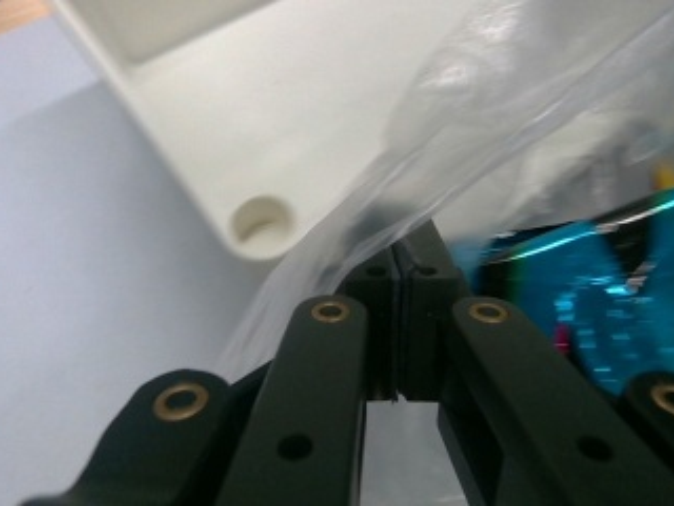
| nearest pick (the spot at pixel x=285, y=57, the spot at pixel x=167, y=357) | the spot at pixel x=167, y=357 |
| nearest pick (the spot at pixel x=514, y=327, the spot at pixel x=41, y=222) | the spot at pixel x=514, y=327 |
| nearest pick (the spot at pixel x=161, y=353, the spot at pixel x=57, y=20) | the spot at pixel x=161, y=353 |
| depth at the spot at pixel x=70, y=230 | 21 centimeters |
